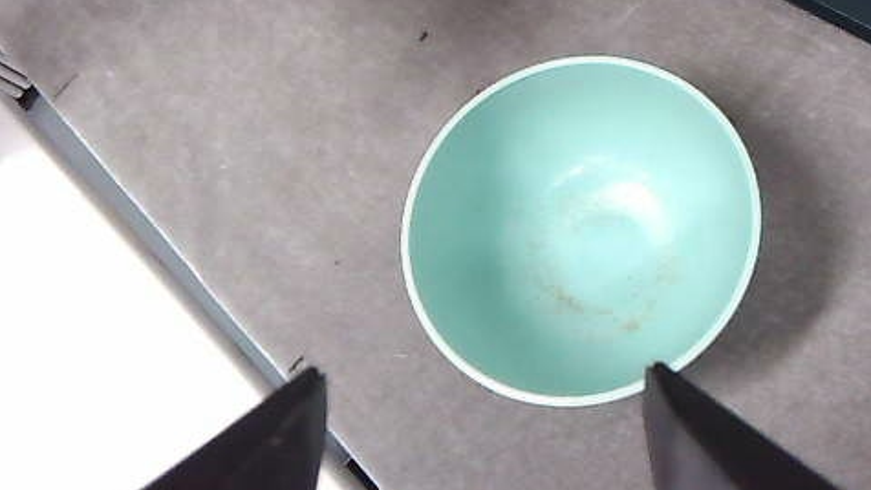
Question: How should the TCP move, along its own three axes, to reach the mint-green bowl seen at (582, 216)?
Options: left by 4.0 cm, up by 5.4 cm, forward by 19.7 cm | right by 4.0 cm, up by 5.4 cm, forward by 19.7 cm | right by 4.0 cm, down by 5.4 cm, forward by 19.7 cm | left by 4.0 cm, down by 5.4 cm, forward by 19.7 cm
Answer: right by 4.0 cm, down by 5.4 cm, forward by 19.7 cm

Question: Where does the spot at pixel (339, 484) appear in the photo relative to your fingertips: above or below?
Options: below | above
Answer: below

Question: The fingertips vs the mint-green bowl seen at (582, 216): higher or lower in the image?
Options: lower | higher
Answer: lower

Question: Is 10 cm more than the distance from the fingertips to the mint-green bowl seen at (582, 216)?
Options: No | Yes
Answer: No

